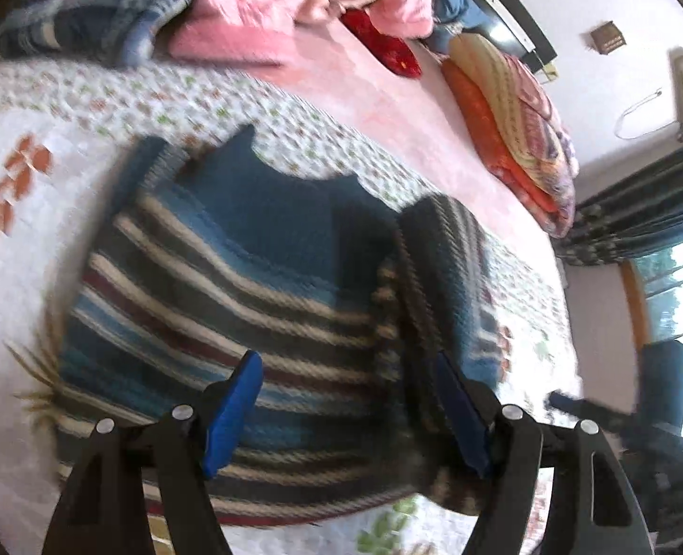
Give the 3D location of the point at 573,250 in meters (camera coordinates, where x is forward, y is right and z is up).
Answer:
(1.967, 2.053, 0.255)

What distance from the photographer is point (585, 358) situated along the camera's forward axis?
1.738 m

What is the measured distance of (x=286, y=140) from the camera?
0.265 metres

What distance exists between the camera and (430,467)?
0.456ft

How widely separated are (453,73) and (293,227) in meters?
0.949

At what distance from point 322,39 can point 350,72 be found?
105 millimetres

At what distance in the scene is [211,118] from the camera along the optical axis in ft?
0.723

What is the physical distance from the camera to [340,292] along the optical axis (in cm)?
20.7

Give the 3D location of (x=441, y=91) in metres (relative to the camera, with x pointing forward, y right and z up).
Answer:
(0.681, 0.285, 0.540)

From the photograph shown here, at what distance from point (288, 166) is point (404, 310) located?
17.0 cm

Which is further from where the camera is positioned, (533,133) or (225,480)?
(533,133)

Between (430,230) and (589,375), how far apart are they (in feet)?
8.570

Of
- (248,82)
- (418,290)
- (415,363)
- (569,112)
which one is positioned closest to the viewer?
(415,363)

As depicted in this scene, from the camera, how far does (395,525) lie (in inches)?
7.79

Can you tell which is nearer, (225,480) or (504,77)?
(225,480)

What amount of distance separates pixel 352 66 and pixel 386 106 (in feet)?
0.351

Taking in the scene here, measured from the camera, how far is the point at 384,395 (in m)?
0.181

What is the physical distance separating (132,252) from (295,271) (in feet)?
0.355

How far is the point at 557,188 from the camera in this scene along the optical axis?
2.106 feet

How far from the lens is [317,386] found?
0.562 feet

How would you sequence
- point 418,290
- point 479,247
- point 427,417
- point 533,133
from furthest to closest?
point 533,133, point 479,247, point 418,290, point 427,417

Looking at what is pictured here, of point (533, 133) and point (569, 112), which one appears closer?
point (533, 133)

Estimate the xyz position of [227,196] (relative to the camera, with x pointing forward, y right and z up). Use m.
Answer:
(0.175, -0.075, 0.053)
